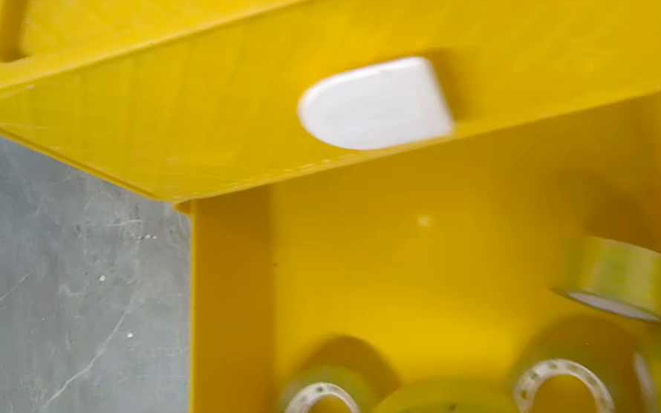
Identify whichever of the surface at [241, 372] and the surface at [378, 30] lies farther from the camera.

the surface at [241, 372]

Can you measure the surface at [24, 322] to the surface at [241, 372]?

265 millimeters

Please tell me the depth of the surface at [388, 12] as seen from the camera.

108 millimeters

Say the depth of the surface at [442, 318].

219 millimeters

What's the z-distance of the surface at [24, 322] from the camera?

417 millimeters

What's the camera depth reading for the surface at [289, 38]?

116 millimeters

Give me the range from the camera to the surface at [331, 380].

220 millimeters

